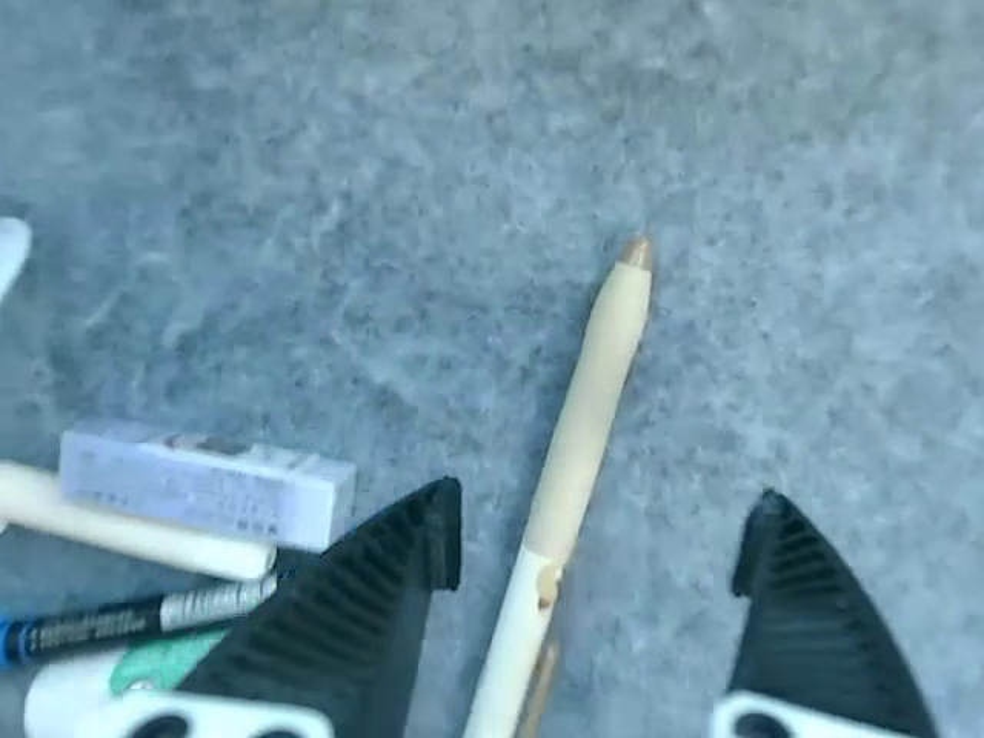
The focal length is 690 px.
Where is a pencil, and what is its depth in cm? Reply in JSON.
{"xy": [583, 438], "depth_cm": 14.9}
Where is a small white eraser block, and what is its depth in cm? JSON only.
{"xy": [208, 478], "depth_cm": 15.0}
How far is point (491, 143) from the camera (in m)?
0.147
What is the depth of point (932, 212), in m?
0.142
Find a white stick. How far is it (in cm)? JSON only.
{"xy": [116, 525], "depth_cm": 15.4}
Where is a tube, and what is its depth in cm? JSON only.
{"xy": [85, 683], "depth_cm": 15.9}
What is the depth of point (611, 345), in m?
0.146
